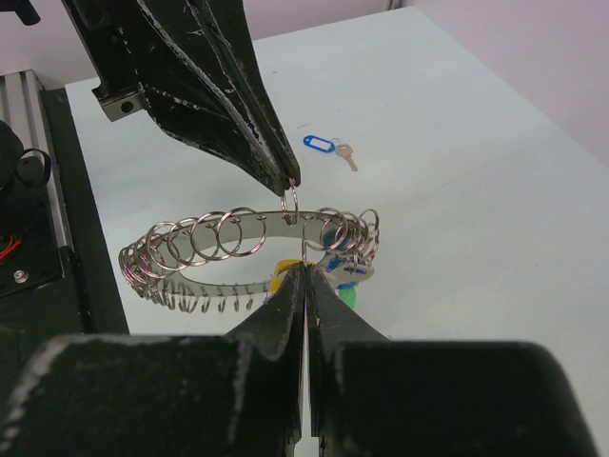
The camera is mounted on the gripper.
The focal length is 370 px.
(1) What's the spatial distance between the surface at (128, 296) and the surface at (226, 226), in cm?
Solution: 30.2cm.
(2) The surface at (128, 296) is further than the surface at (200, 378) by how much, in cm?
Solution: 38.0cm.
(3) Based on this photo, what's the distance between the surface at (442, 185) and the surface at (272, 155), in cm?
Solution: 42.6cm.
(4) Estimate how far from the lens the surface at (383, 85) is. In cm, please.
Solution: 64.0cm.
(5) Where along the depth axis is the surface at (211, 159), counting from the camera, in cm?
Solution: 52.6cm.
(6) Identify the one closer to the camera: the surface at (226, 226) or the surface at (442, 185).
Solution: The surface at (226, 226).
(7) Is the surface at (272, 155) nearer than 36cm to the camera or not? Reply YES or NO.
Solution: YES.
